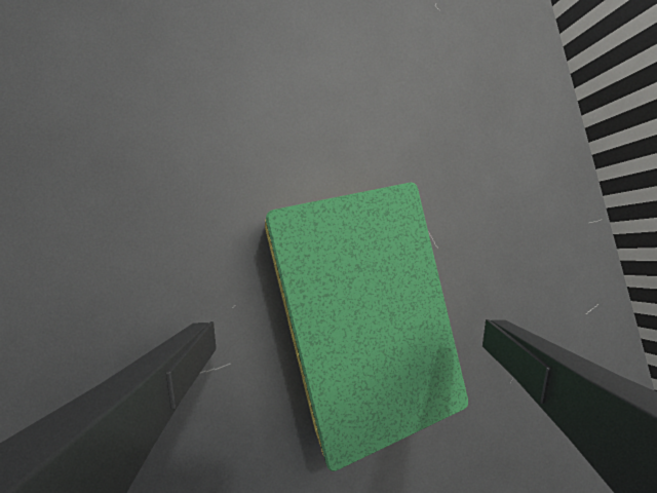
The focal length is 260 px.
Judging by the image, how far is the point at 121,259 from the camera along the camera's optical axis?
120 mm

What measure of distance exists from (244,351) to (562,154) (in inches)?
9.79

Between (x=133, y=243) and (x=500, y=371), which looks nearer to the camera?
(x=133, y=243)

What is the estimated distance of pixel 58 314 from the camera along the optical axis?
0.113 meters

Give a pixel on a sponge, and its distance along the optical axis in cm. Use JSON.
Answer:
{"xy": [366, 318], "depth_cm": 11.8}

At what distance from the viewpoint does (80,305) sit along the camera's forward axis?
0.115 m

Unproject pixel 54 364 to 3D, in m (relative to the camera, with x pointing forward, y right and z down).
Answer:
(0.112, -0.116, 0.050)

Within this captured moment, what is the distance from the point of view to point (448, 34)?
0.171m

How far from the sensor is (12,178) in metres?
0.111

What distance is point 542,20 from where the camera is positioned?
0.631 feet

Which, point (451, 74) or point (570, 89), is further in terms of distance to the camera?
point (570, 89)

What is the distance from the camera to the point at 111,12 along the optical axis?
123 mm

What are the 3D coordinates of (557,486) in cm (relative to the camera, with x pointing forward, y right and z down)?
(17.6, 15.3, 16.0)

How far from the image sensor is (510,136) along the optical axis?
180 mm

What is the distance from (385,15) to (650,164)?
476 millimetres

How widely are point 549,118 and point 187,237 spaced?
9.87 inches

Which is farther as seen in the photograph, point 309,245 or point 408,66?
point 408,66

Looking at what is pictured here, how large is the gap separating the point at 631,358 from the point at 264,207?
11.38 inches
